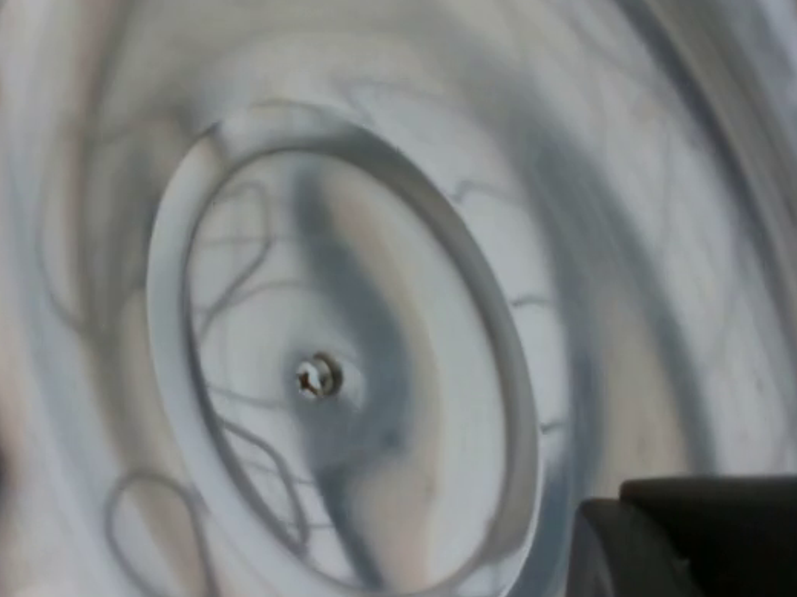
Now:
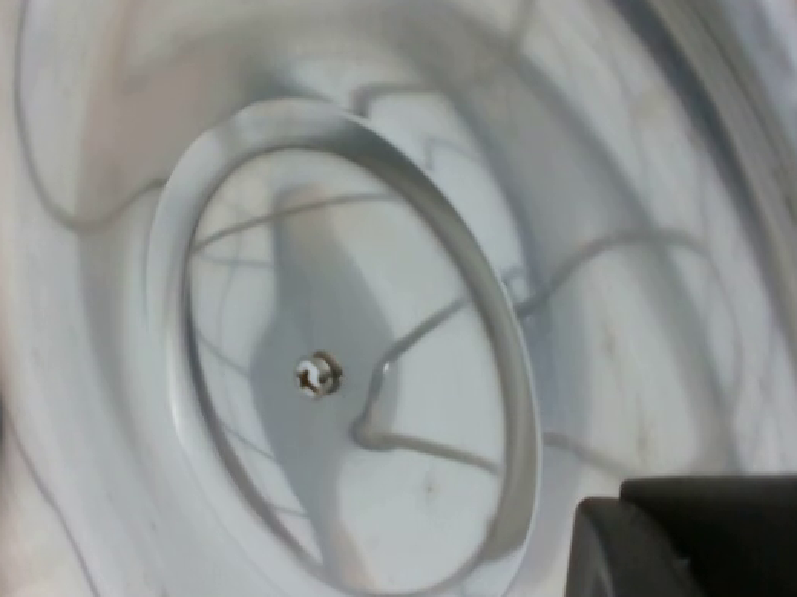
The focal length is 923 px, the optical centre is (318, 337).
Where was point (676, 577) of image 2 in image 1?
on the gripper
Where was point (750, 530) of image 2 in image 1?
on the gripper
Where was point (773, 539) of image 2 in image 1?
on the gripper
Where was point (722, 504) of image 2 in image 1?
on the gripper
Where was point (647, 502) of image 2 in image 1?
on the gripper
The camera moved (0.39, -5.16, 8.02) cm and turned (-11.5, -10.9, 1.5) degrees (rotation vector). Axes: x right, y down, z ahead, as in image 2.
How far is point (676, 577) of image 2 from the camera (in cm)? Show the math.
Same point in image 1: it moves with the camera, so can't triangulate
Estimated depth ≈ 9.0 cm
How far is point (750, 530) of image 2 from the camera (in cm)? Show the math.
Same point in image 1: it moves with the camera, so can't triangulate
Estimated depth ≈ 10.1 cm
